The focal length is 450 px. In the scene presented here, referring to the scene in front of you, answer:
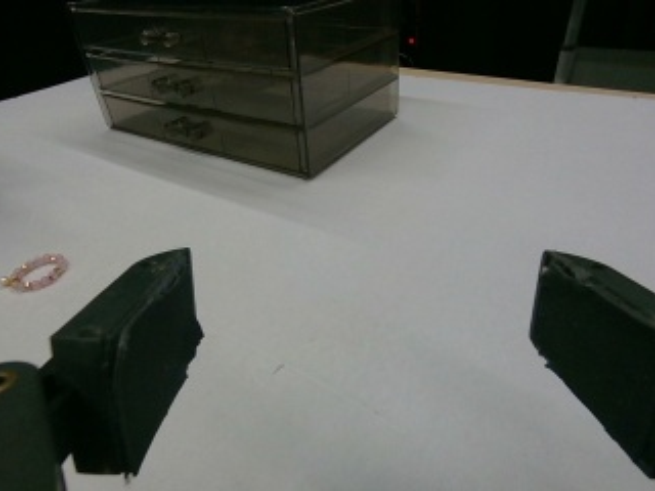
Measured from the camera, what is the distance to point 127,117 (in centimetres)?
38.8

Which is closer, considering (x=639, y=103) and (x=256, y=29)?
(x=256, y=29)

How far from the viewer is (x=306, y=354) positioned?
7.05 inches

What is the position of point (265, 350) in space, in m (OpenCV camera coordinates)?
(-0.026, 0.043, 0.183)

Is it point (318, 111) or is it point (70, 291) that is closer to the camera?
point (70, 291)

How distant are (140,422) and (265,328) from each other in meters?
0.124

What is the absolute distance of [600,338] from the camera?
0.075 m

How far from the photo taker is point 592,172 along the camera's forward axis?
282 millimetres

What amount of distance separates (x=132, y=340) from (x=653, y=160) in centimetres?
33.7

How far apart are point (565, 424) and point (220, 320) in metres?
0.139

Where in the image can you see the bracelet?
[35, 273]

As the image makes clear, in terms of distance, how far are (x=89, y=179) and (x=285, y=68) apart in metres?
0.175

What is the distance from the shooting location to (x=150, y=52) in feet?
1.077

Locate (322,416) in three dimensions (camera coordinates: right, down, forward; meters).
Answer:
(-0.002, 0.060, 0.156)

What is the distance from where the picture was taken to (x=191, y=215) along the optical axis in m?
0.274

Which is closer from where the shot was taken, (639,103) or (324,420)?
(324,420)

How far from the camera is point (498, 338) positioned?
0.586ft

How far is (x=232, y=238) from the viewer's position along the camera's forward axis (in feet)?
0.825
